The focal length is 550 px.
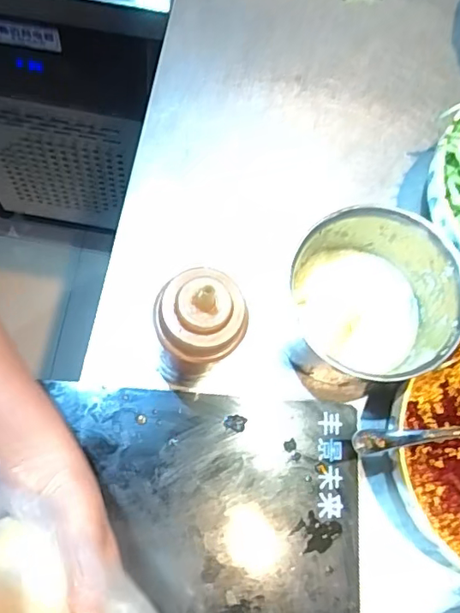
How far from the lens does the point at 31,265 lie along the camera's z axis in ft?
4.441

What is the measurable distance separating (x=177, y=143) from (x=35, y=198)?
2.015ft

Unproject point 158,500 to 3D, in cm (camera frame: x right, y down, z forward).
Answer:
(-6.1, 16.4, 44.8)

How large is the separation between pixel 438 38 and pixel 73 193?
25.91 inches

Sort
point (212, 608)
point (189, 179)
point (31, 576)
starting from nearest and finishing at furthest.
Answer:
point (31, 576) → point (212, 608) → point (189, 179)

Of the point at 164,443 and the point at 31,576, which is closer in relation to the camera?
the point at 31,576

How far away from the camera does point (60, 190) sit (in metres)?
1.052

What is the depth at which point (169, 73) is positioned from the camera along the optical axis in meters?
0.587

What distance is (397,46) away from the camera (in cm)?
66.0

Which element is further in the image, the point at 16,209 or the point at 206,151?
the point at 16,209

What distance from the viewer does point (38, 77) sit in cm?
75.1

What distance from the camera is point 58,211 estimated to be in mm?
1130

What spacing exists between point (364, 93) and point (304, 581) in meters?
0.495

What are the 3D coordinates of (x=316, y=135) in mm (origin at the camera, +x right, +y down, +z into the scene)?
(85, -174, 605)

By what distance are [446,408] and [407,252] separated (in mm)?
139

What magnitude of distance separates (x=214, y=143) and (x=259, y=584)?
427 millimetres

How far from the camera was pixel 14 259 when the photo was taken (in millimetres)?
1349

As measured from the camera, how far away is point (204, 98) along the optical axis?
0.598 meters

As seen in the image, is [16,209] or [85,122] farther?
[16,209]

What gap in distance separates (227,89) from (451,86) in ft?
0.808

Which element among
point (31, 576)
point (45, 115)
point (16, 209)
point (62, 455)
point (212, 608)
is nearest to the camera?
point (31, 576)

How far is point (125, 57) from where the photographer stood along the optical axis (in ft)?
2.271

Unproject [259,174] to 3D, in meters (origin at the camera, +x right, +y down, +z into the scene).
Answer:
(0.027, -0.135, 0.595)
